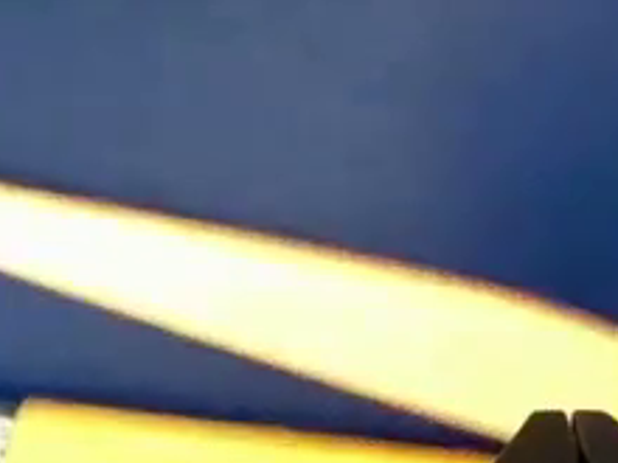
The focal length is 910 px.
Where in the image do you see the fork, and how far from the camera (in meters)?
(85, 253), 0.143 meters

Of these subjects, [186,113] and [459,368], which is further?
[186,113]

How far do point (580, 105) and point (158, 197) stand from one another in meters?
0.07

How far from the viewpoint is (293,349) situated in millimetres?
135

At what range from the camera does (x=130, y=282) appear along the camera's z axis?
14.2 centimetres

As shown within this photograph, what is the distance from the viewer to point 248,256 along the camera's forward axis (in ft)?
0.45

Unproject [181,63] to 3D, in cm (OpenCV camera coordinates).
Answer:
(-1.9, -2.6, 14.8)

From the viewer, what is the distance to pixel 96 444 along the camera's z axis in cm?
14.2

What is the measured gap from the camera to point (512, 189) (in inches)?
5.42

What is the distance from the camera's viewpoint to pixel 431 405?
0.426ft

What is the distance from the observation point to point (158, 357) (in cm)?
14.6

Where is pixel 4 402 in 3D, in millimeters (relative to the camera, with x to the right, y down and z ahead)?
(-46, 27, 150)

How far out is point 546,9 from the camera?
0.443 ft

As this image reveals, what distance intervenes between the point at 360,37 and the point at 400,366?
50mm

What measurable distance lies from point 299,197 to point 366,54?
0.02 metres
